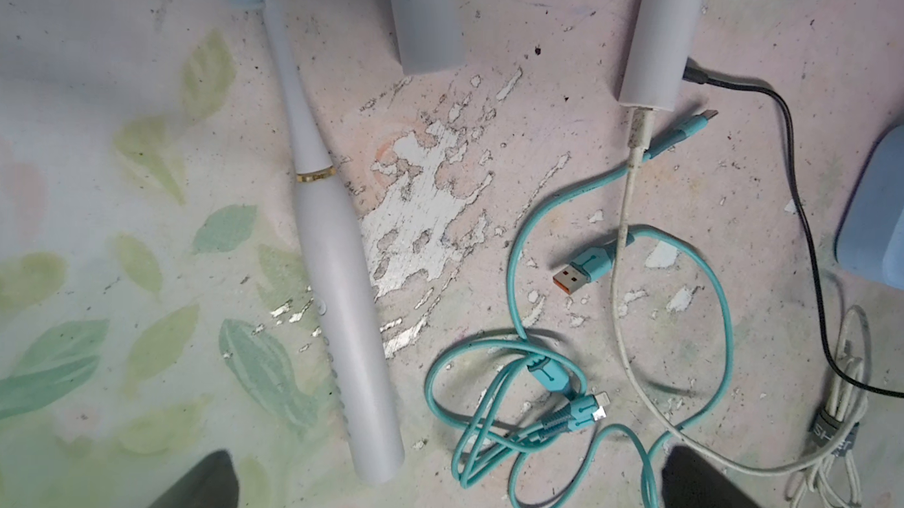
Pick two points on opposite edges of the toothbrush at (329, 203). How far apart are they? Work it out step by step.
Physical size ≈ 2.1 cm
Edges: (295, 212), (349, 198)
Size in the image = √((349 − 295)² + (212 − 198)²) = 56 px
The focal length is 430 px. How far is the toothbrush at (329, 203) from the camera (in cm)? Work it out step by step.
Depth = focal length × physical size / size in the image = 430 × 2.1 / 56 = 16.1 cm
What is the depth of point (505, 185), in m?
0.20
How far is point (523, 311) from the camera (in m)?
0.23
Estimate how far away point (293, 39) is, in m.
0.16
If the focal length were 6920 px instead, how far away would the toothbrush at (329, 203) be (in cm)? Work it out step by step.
Depth = focal length × physical size / size in the image = 6920 × 2.1 / 56 = 259.5 cm
